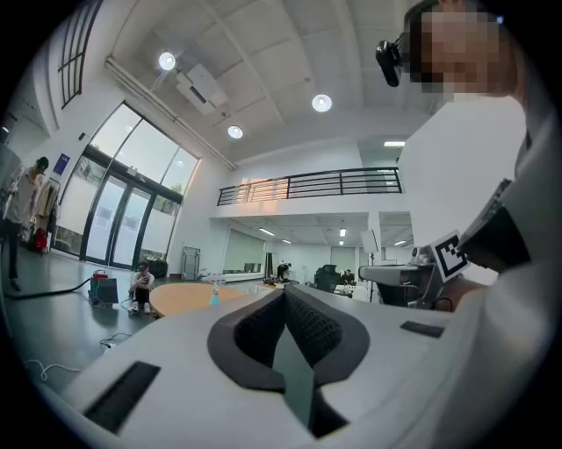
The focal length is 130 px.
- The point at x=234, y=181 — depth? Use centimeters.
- 497.0 centimeters.
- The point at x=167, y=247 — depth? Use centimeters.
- 340.1 centimeters.
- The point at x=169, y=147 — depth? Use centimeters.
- 323.7 centimeters.
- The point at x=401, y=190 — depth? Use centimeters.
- 248.0 centimeters.
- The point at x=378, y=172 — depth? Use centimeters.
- 297.8 centimeters.
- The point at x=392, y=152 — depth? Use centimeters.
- 381.4 centimeters.
